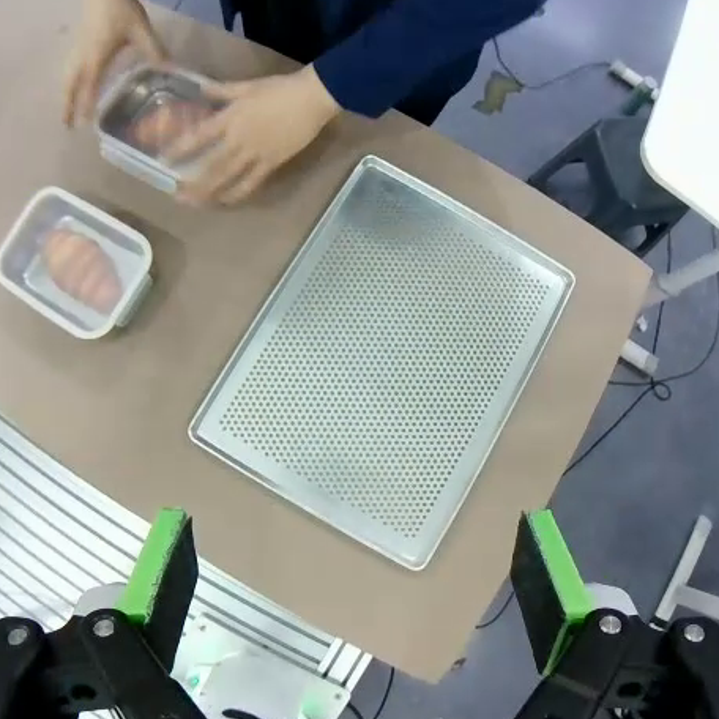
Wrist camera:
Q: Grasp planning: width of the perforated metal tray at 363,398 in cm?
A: The real-world width of the perforated metal tray at 363,398 is close to 30.8 cm.
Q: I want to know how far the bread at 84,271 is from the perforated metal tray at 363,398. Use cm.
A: Going straight from the bread at 84,271 to the perforated metal tray at 363,398 covers 35.6 cm.
